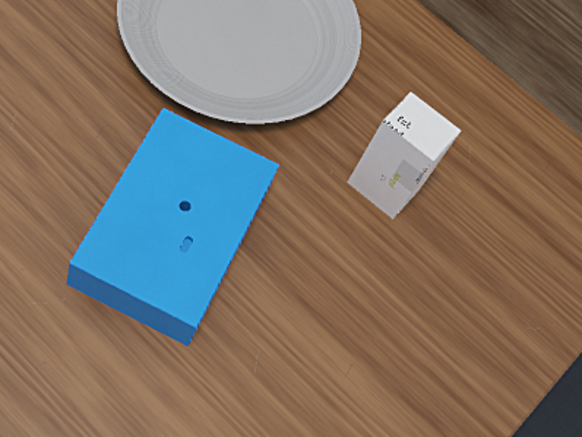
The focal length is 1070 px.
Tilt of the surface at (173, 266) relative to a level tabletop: 0 degrees
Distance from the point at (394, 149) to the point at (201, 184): 0.130 metres
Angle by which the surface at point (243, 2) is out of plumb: 90 degrees
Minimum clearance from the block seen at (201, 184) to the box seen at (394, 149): 0.059 metres
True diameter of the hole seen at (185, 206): 0.008 metres
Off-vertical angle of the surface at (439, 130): 90 degrees
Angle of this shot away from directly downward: 30 degrees
